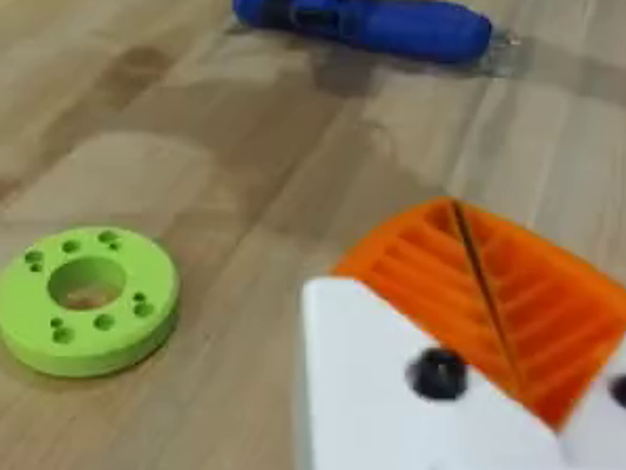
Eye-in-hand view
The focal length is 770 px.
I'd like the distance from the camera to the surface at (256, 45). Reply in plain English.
Around 61 cm.
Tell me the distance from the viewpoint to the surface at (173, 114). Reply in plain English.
The camera is 53 cm from the surface at (173, 114).
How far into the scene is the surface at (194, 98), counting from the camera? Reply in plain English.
Approximately 55 cm.
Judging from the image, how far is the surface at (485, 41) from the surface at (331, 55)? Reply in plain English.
Estimated: 12 cm.
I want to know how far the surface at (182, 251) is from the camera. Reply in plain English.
It's about 42 cm away.
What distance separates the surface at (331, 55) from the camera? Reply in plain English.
About 61 cm.
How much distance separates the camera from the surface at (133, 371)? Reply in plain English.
36 cm, roughly.
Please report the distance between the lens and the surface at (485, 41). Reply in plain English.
Depth: 59 cm.
